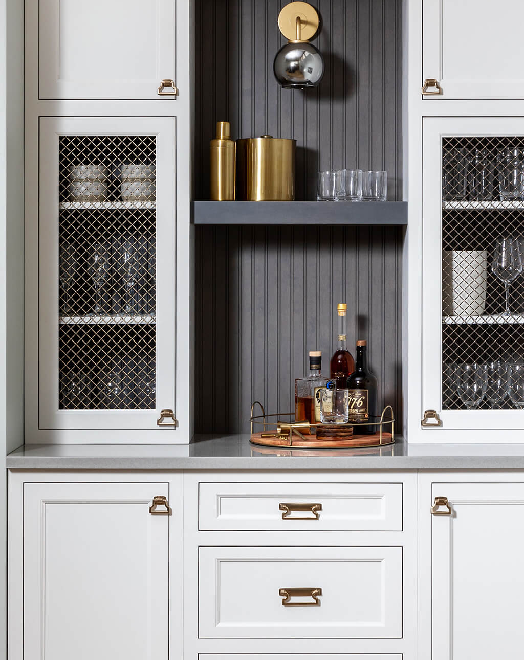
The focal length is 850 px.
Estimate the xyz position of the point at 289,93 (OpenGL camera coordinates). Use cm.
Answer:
(9, 74, -266)

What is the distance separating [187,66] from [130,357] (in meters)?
0.83

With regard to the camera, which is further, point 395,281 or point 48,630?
point 395,281

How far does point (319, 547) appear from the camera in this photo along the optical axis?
2.20 metres

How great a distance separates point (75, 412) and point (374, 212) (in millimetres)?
1011

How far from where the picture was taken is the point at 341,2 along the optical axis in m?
2.63

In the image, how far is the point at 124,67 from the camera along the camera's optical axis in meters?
2.37

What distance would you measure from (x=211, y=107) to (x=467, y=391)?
1.17m

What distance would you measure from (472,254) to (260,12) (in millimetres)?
1004

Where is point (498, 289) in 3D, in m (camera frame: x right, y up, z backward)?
(0.66, 0.11, -2.38)

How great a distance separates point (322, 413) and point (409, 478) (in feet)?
1.10

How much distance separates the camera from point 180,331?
7.82ft

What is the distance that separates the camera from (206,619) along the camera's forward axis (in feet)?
7.20

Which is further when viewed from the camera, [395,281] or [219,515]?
[395,281]

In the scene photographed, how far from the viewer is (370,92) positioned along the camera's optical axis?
2653mm

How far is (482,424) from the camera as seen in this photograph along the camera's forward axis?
2.36 metres

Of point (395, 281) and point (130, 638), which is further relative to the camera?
point (395, 281)

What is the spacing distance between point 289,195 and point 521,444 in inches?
38.4

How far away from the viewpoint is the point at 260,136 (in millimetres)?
2618

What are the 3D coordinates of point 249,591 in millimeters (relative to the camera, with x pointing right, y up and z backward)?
(-31, -684, -2201)

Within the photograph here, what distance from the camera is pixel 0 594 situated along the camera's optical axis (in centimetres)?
218
